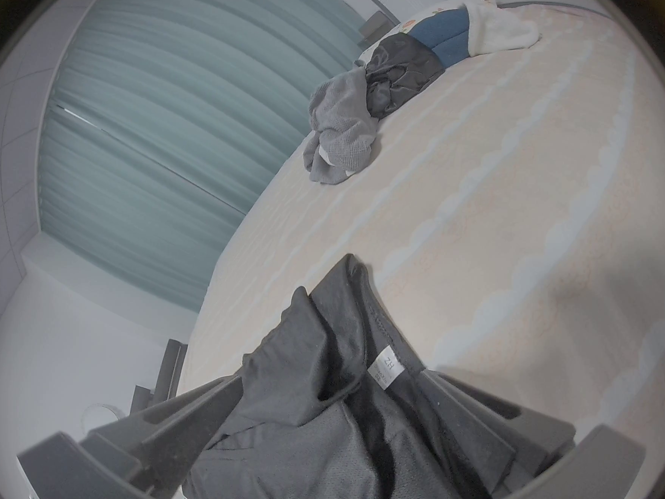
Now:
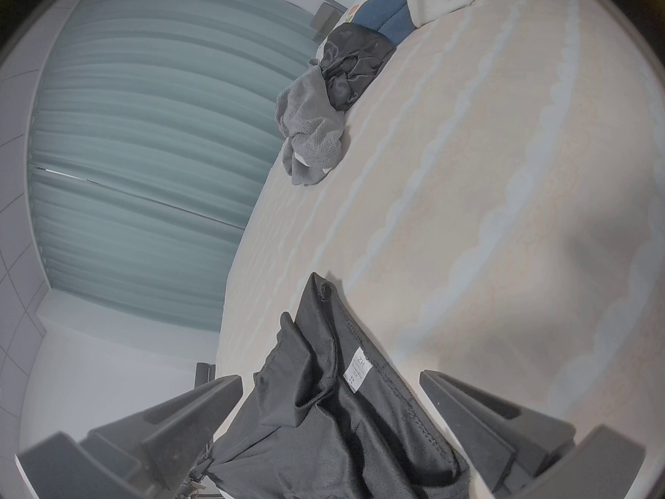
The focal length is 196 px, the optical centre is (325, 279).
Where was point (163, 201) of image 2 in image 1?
[171, 168]
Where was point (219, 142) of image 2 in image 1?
[241, 122]
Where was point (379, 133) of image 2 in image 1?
[416, 148]
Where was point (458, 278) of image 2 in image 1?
[483, 318]
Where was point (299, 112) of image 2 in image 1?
[336, 107]
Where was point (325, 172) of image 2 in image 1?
[348, 174]
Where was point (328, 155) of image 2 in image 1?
[355, 158]
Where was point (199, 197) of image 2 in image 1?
[208, 173]
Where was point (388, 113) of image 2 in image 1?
[428, 131]
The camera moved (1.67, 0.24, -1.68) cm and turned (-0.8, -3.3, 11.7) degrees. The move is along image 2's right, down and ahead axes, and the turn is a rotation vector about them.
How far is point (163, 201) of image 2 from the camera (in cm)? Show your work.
Match in image 1: (171, 168)
Lens distortion: too large to triangulate
Depth by eye: about 119.4 cm
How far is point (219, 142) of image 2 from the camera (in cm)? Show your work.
Match in image 1: (241, 122)
Lens distortion: too large to triangulate
Depth by eye: about 107.9 cm
